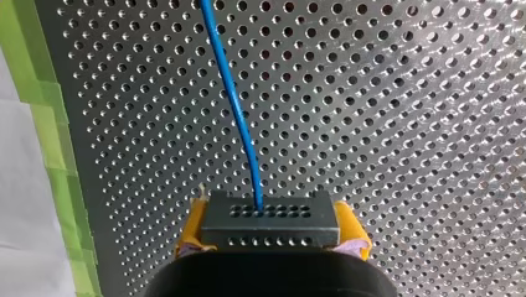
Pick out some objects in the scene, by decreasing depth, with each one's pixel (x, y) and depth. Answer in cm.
white paper sheet: [34, 260]; 54.0 cm
green tape: [22, 41]; 36.5 cm

